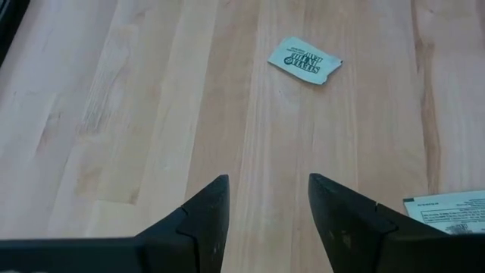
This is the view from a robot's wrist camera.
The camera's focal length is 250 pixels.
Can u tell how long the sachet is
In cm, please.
Roughly 5.8 centimetres at its longest.
